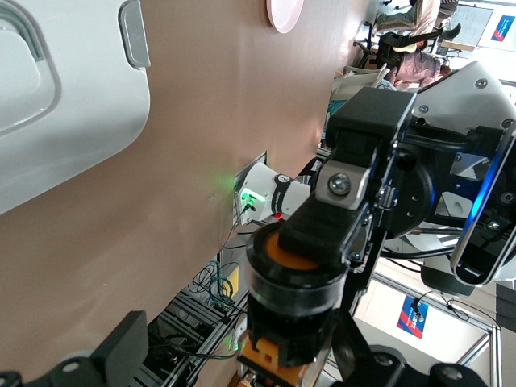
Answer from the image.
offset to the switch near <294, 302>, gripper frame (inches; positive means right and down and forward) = 0.9, -1.0, -1.7
